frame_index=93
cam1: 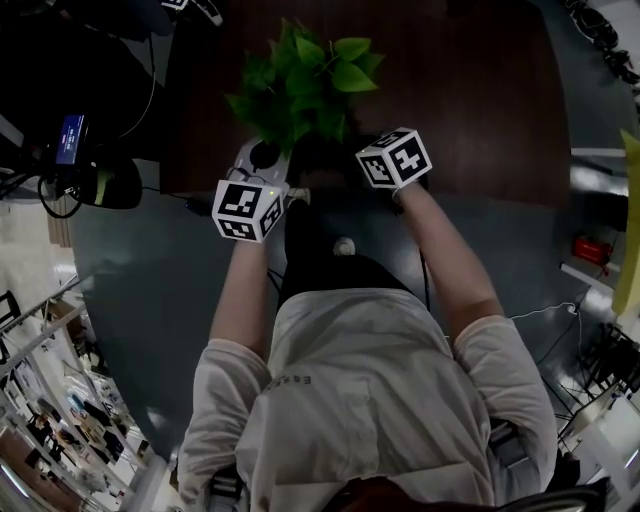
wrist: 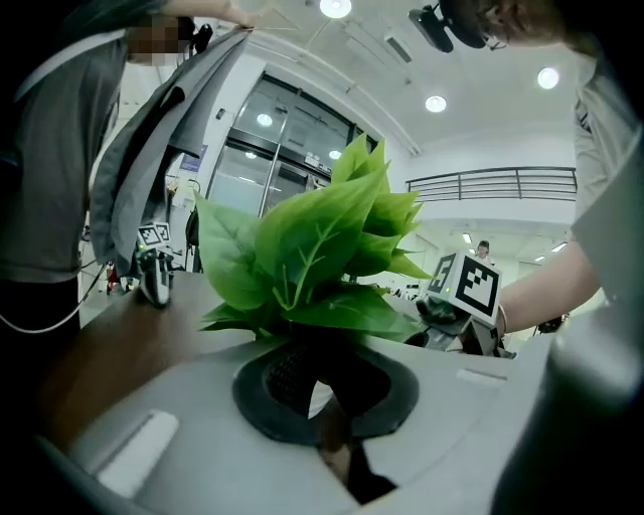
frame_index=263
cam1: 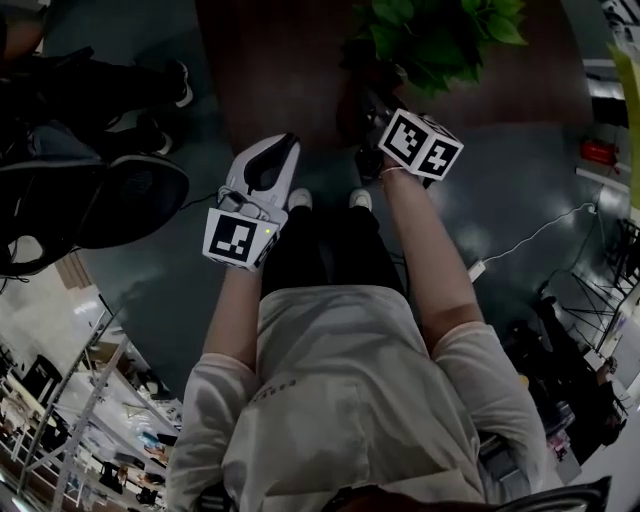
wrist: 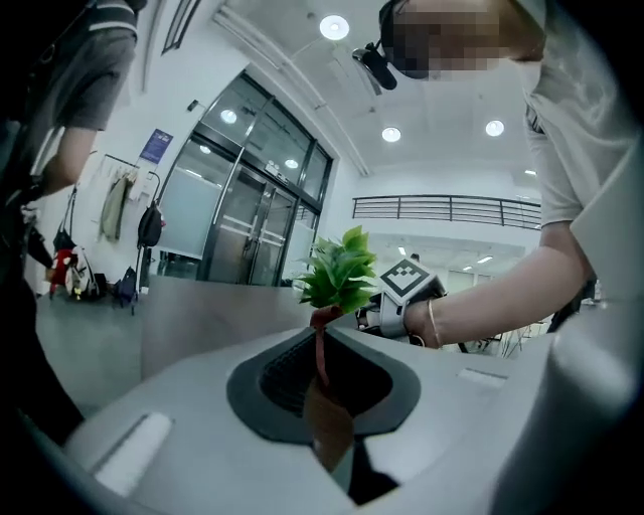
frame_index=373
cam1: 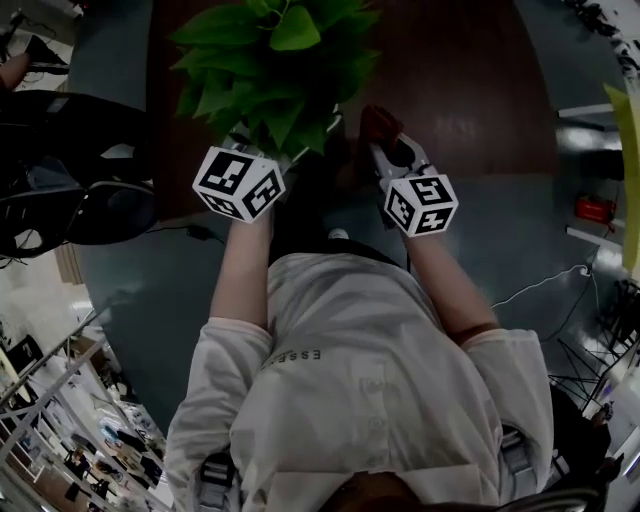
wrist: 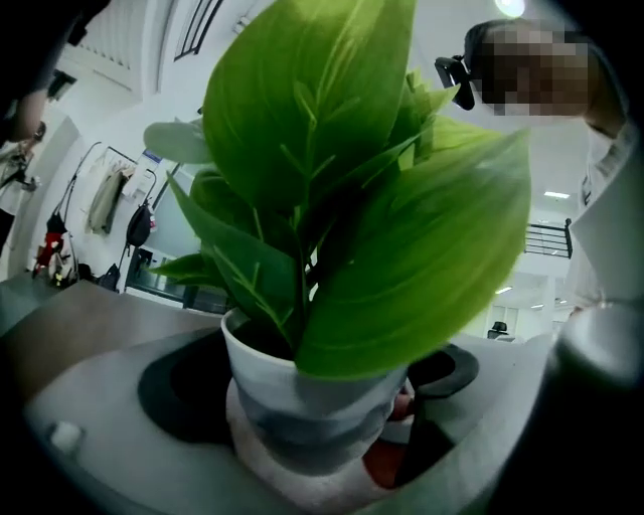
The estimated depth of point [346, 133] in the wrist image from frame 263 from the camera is 3.66 m.
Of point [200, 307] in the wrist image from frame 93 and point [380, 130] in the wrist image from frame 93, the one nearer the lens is point [200, 307] in the wrist image from frame 93.
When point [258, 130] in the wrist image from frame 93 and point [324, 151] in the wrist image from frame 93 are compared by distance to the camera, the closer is point [258, 130] in the wrist image from frame 93.
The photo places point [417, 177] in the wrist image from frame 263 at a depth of 4.20 m.
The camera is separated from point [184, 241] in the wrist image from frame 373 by 1.80 m.
